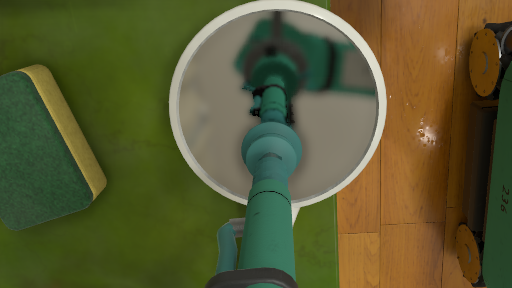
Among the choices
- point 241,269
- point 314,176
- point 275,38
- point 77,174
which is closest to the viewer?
point 241,269

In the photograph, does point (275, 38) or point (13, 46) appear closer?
point (275, 38)

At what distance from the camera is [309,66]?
0.217m

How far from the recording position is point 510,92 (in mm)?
655

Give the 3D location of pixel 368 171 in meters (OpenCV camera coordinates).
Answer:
(0.239, 0.058, 0.912)

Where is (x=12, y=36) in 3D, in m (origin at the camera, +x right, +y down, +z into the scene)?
(-0.156, -0.069, 0.275)

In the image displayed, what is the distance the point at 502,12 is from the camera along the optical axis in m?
0.792

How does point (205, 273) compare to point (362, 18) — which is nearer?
point (205, 273)

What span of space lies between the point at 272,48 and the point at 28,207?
0.192 metres

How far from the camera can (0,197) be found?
27.9 cm

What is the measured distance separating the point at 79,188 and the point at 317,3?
188mm

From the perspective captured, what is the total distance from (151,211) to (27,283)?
125mm

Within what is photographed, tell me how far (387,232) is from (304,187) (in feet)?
2.581

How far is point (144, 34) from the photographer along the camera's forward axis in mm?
270

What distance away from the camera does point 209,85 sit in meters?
0.223

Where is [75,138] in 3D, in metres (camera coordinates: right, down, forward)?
(-0.119, -0.004, 0.282)

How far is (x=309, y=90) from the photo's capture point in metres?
0.221

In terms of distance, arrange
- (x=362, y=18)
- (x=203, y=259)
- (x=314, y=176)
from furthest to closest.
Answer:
1. (x=362, y=18)
2. (x=203, y=259)
3. (x=314, y=176)

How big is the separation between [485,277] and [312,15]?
30.25 inches

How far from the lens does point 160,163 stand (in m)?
0.300

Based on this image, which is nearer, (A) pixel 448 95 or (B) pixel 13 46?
(B) pixel 13 46

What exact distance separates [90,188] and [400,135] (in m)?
0.726

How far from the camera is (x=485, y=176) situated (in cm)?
78.4
